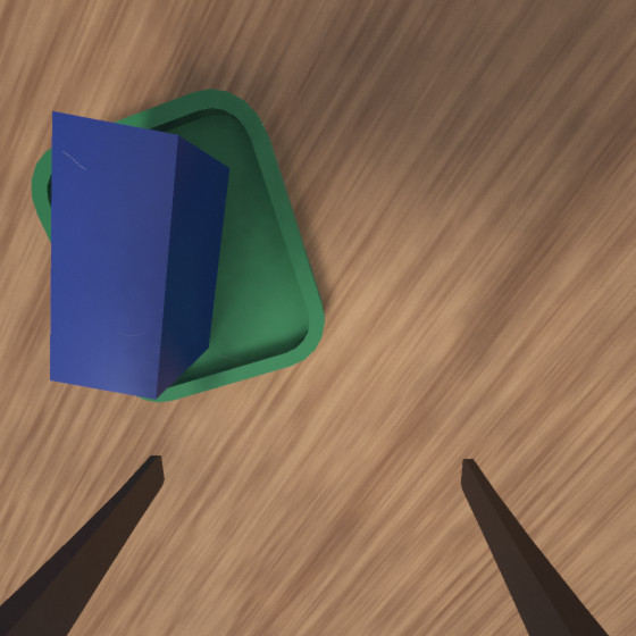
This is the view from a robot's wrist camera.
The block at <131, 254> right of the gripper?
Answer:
No
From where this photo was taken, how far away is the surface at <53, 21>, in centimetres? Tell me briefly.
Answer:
Its depth is about 13.0 cm.
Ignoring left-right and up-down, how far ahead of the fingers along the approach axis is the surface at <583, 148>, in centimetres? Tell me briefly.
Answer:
Close to 4.1 cm.
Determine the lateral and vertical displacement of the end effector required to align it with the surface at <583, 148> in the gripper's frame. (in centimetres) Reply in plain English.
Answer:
Needs 10.0 cm to the right and 11.0 cm up to point at the surface at <583, 148>.
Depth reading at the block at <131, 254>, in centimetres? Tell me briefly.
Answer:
Approximately 9.7 cm.
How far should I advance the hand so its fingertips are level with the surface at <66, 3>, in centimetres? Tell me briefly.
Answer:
Around 3.8 cm forward.
